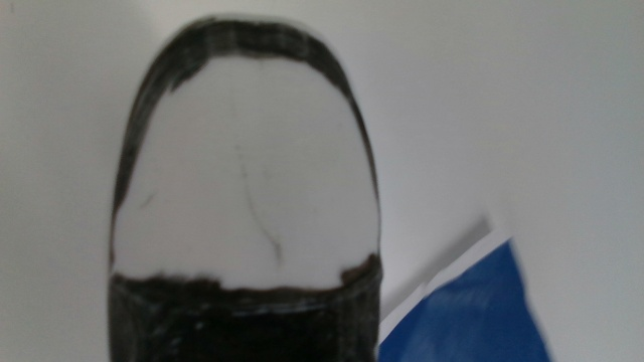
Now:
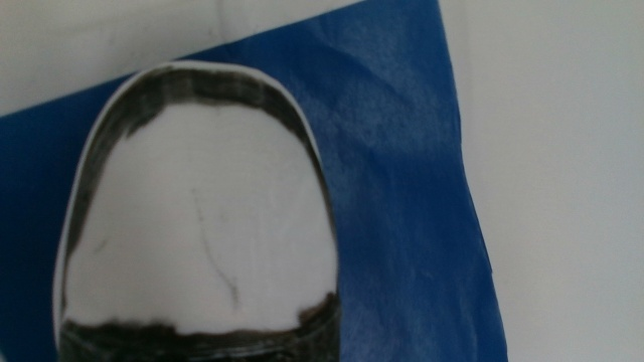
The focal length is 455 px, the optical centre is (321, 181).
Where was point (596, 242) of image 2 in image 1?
[611, 300]
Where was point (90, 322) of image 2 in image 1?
moved
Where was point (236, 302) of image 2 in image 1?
moved
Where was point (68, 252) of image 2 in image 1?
on the gripper
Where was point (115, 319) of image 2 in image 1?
moved
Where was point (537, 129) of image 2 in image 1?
[573, 261]
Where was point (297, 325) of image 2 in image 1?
on the gripper
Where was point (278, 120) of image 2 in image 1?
on the gripper
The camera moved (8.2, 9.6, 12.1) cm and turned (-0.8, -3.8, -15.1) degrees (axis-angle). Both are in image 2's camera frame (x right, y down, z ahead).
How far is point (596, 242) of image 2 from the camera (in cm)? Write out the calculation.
Same point in image 1: (611, 300)
Lens distortion: small
Without the rotation = (611, 300) rotated by (0.8, 3.8, 15.1) degrees = (611, 376)
Disparity in y = 376 - 242 = 134 px
Pixels from centre = 376 - 181 = 195 px
Depth = (focal length * move down - pixels from centre * move ahead) / disparity = (455 * 9.6 - 195 * 12.1) / 134 = (4368 - 2359.5) / 134 = 2008.5 / 134 = 15.0 cm
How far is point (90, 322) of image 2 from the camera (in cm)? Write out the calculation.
Same point in image 1: it moved, so can't triangulate
Depth by eye: about 8.6 cm
